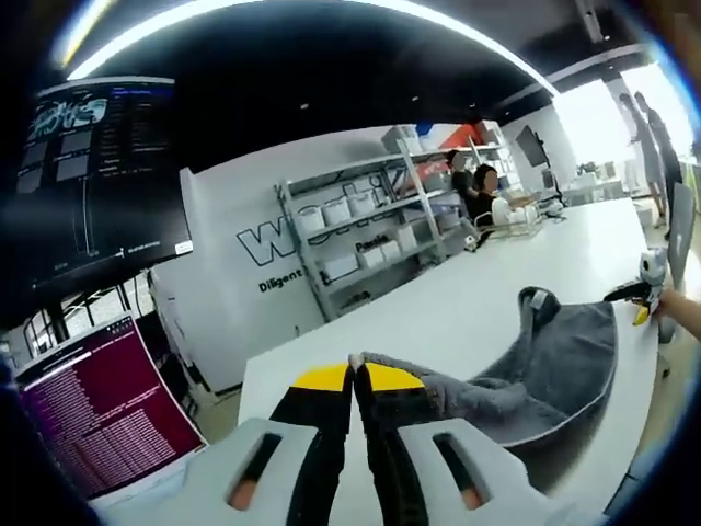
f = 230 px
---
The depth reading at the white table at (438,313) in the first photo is seventy-five centimetres.
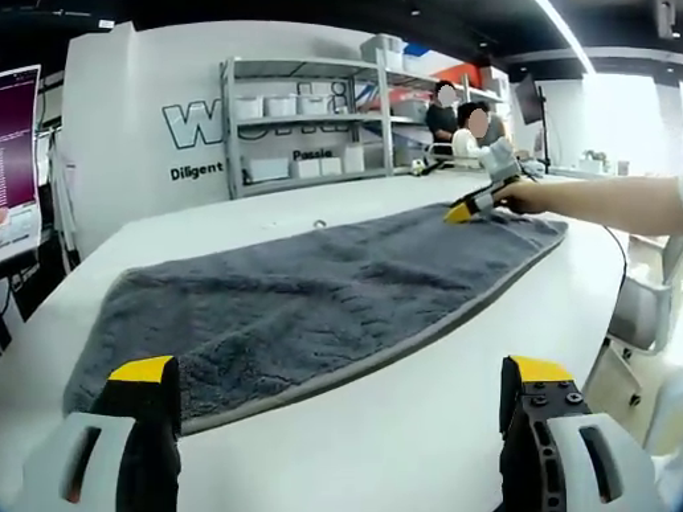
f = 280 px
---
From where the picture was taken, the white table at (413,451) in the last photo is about eleven centimetres away.
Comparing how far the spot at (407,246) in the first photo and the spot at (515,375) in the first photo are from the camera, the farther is the spot at (407,246) in the first photo.
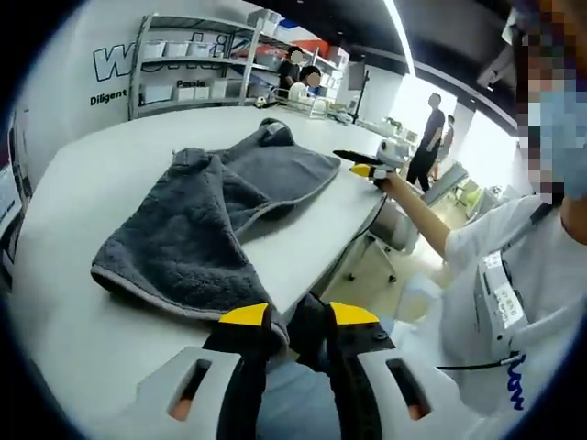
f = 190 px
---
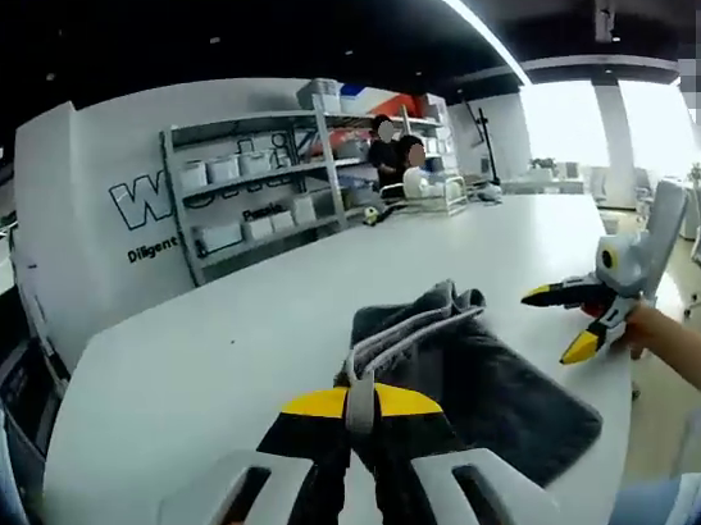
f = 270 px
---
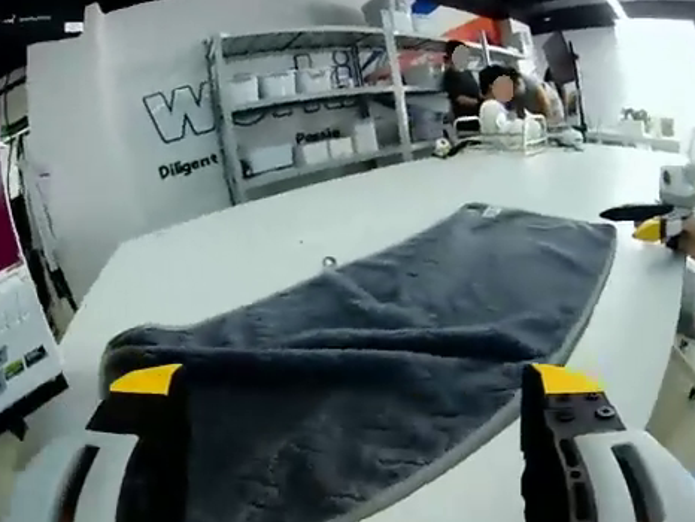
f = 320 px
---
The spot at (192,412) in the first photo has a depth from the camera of one hundred fifty-five centimetres.
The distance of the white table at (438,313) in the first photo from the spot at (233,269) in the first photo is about two hundred thirty-nine centimetres.
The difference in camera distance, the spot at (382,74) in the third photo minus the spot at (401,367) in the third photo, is four hundred fifteen centimetres.
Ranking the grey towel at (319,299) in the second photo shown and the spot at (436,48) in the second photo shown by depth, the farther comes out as the spot at (436,48) in the second photo shown.
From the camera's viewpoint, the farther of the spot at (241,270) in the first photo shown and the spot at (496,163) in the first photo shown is the spot at (496,163) in the first photo shown.
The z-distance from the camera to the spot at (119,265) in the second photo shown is forty-one centimetres.
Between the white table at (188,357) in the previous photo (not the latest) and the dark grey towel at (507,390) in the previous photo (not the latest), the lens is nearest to the dark grey towel.
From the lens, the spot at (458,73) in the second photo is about three hundred eighty-one centimetres away.
